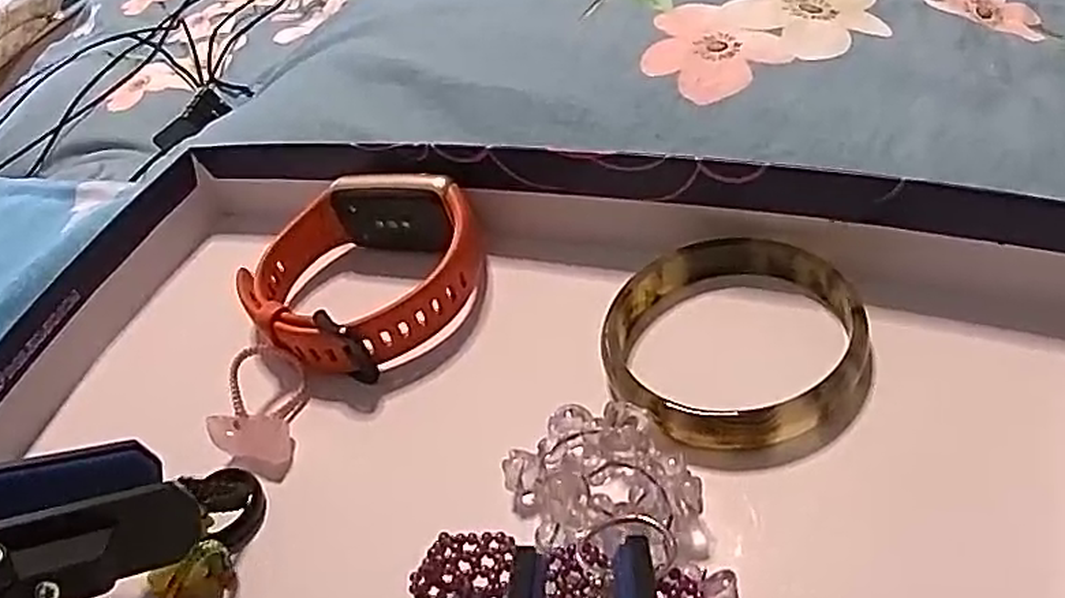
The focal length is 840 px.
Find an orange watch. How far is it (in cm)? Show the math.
Position in the image: (388, 212)
Endpoints: (287, 354), (460, 190)
Span in pixels = √((460 − 287)² + (354 − 190)²) = 238 px
Real span ≈ 6.4 cm
Depth = focal length × real span / span in pixels = 840 × 6.4 / 238 = 22.6 cm
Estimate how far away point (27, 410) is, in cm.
22.7
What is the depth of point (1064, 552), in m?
0.141
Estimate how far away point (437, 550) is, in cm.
16.0
